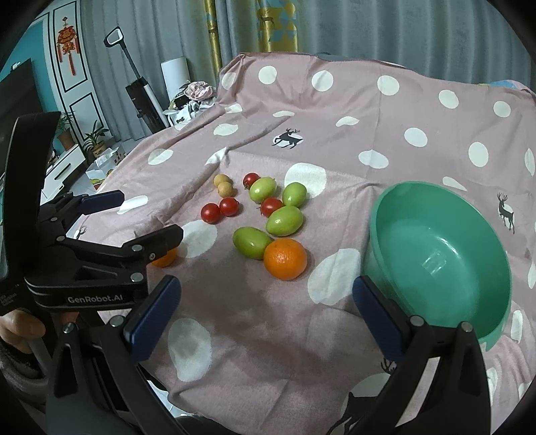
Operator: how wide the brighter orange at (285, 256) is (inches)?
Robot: approximately 1.7in
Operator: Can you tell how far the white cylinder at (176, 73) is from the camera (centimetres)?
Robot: approximately 91.2cm
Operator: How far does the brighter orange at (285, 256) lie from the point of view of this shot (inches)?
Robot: approximately 8.1in
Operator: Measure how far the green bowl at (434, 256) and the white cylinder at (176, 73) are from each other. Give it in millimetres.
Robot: approximately 1406mm
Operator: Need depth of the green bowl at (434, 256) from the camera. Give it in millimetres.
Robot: approximately 212mm
